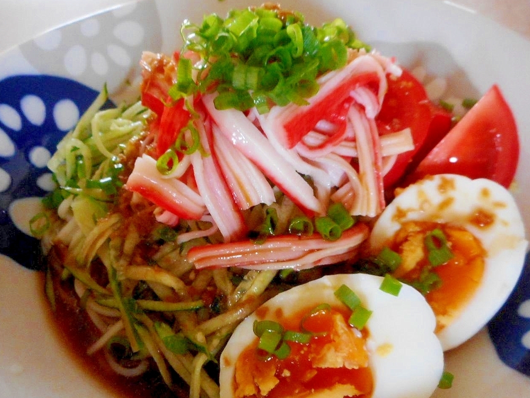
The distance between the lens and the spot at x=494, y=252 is 14 centimetres.
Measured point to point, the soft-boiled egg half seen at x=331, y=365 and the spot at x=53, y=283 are 9 centimetres apart.
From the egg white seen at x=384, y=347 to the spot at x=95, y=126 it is 11 centimetres.
